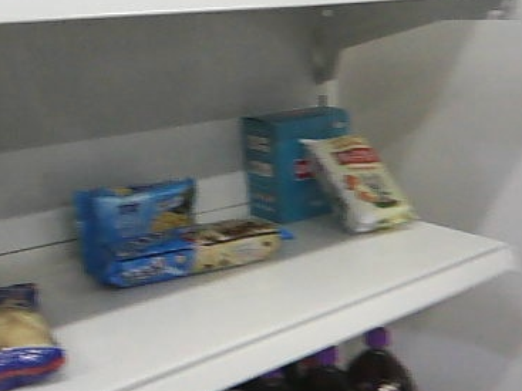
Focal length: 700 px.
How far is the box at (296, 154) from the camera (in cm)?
99.4
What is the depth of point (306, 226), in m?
0.993
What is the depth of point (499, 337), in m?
1.130
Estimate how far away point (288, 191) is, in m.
1.006
